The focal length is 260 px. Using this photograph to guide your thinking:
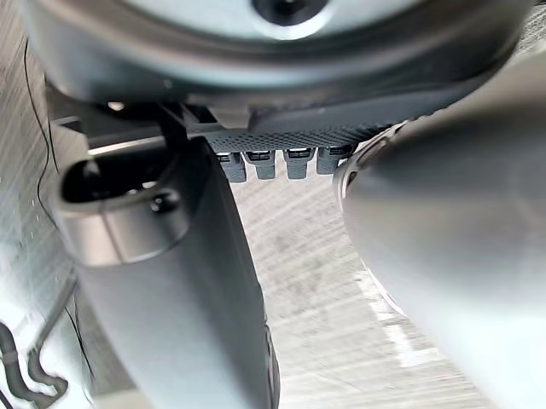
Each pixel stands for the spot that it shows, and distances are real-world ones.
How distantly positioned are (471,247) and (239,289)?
0.084 meters

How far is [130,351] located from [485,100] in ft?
0.611

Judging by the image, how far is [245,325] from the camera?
0.073m

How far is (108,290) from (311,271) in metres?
0.683

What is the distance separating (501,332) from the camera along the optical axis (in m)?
0.086

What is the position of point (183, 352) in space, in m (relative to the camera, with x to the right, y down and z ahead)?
(-0.023, 0.036, 0.065)

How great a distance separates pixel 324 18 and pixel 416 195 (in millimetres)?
89

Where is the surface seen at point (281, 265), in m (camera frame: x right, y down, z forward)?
(0.011, 0.165, 0.745)

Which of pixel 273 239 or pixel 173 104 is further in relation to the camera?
pixel 273 239

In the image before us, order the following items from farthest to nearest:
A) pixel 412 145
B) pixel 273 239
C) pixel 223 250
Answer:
pixel 273 239, pixel 412 145, pixel 223 250

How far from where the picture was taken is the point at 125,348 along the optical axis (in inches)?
2.41

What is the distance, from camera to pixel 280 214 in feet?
2.271

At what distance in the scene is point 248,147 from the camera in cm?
9.7

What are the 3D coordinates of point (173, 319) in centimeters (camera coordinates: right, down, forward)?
(-2.5, 2.7, 6.2)

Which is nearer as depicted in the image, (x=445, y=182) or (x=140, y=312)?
(x=140, y=312)

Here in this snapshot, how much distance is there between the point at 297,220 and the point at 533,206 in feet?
1.965

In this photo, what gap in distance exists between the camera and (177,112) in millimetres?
57

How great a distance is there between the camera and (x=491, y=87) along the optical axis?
0.133m

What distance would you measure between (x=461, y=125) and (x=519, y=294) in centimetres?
9.7

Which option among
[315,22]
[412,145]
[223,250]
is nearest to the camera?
[315,22]

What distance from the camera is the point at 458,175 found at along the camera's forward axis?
13.6 centimetres

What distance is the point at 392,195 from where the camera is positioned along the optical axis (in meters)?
0.123

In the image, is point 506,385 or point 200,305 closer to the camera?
point 200,305
